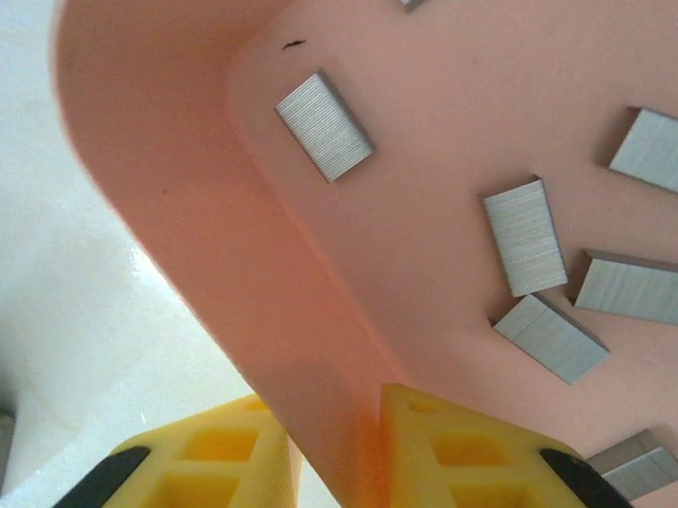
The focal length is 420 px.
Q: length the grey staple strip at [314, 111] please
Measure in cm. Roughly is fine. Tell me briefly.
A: The physical length of the grey staple strip at [314, 111] comes to roughly 2 cm.
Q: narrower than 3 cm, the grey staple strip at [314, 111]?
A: Yes.
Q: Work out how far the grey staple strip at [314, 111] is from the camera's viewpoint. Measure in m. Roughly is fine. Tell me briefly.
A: The grey staple strip at [314, 111] is at a depth of 0.09 m.
